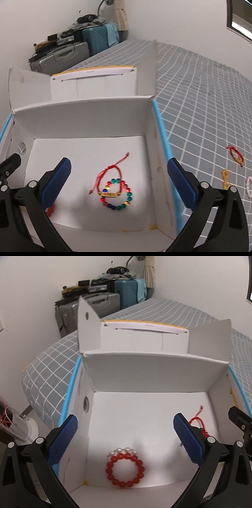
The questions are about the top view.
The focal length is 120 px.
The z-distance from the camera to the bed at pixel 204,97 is 45.4 centimeters.
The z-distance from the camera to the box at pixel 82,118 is 23.4 centimeters.
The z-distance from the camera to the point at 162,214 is 14.2 centimeters.
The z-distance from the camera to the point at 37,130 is 25.3 centimeters.
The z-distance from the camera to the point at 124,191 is 21.1 centimeters.
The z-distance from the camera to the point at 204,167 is 23.6 centimeters.
